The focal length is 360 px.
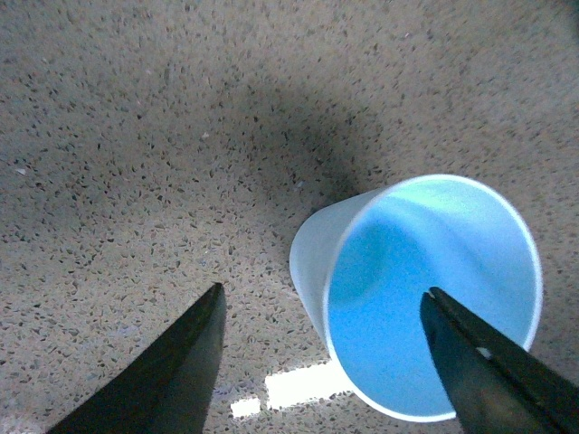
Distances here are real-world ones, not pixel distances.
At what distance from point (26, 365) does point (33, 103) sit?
0.12 m

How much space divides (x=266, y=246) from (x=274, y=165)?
0.04 m

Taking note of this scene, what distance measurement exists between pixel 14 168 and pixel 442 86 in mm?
219

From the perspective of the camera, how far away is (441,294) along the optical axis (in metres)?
0.09

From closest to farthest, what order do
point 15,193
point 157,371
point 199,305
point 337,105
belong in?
point 157,371, point 199,305, point 15,193, point 337,105

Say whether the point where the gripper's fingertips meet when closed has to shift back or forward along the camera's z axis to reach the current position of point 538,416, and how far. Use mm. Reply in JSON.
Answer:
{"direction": "back", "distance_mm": 41}

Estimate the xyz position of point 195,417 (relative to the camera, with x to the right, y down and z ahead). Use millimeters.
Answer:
(-21, 44, 81)

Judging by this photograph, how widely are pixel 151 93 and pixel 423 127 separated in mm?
144

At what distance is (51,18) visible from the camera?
16.0 cm

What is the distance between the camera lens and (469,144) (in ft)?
0.68

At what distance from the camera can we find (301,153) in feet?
0.61

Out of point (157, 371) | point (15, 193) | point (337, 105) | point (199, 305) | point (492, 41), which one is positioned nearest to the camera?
point (157, 371)

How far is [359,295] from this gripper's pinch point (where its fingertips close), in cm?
9.3

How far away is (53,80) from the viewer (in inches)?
6.30

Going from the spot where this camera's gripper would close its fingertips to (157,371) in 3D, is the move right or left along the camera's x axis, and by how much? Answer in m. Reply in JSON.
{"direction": "left", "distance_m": 0.034}

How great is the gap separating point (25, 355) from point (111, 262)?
0.05 meters

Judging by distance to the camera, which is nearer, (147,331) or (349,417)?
(147,331)

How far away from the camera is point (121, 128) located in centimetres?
16.7

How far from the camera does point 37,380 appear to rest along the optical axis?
15.8 centimetres

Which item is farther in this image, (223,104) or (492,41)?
(492,41)

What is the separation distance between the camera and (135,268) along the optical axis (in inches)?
6.60

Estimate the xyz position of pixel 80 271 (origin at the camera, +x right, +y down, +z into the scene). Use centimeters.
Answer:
(-9.4, 2.2, 16.2)

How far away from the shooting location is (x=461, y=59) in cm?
20.7

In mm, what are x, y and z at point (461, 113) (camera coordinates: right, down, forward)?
(100, -63, 207)

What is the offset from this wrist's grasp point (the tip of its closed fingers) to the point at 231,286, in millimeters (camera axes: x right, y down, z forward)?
(-37, 10, 76)

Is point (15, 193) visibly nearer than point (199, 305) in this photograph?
No

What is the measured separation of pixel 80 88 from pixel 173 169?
0.05 metres
